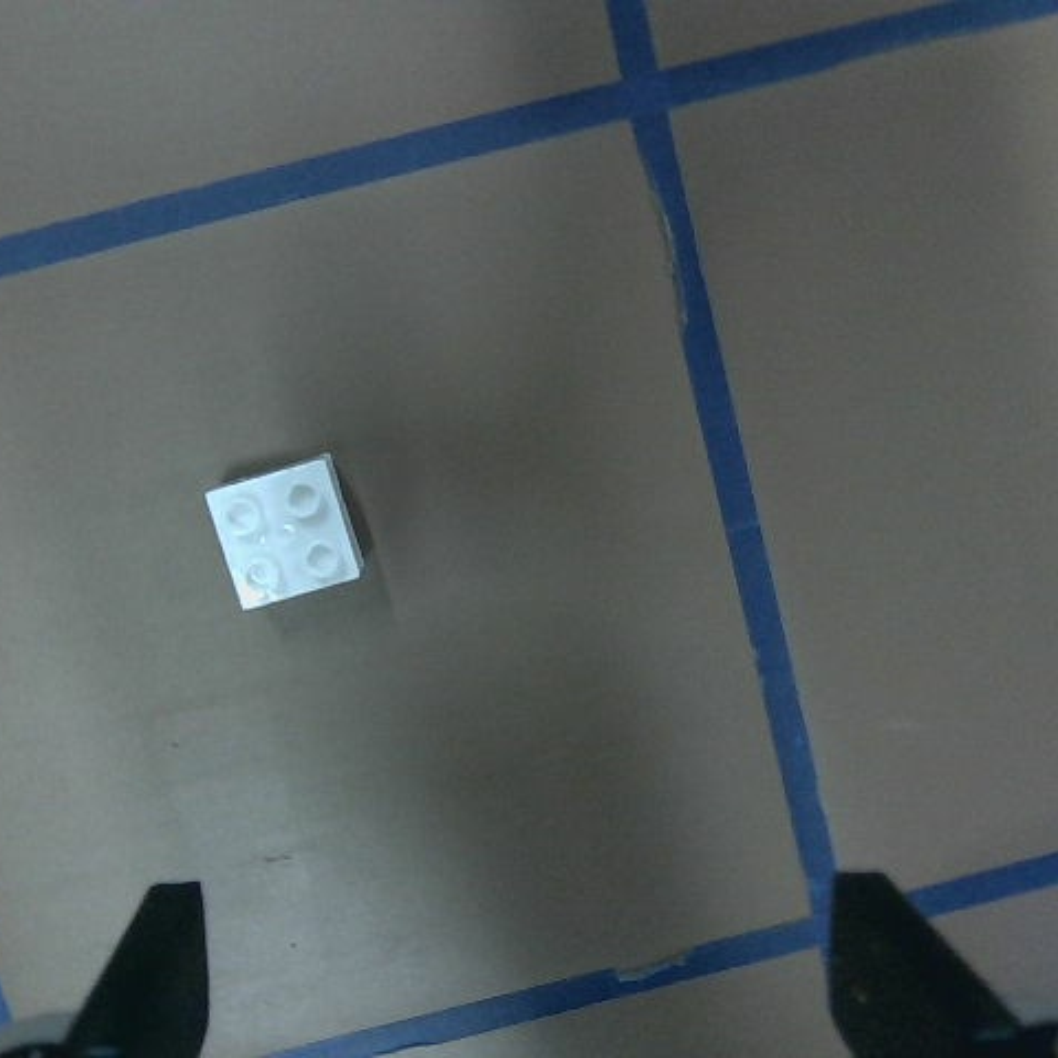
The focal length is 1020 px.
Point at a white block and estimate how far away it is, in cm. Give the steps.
Location: (281, 523)
Edge pixels: (223, 553), (347, 514)
Span in the image = √((347 - 223)² + (553 - 514)²) = 130 px
Physical span ≈ 3.3 cm
Depth = focal length × physical span / span in the image = 1020 × 3.3 / 130 = 25.9 cm
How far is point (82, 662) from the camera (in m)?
0.282
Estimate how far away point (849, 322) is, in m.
0.276
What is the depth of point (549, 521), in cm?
28.1
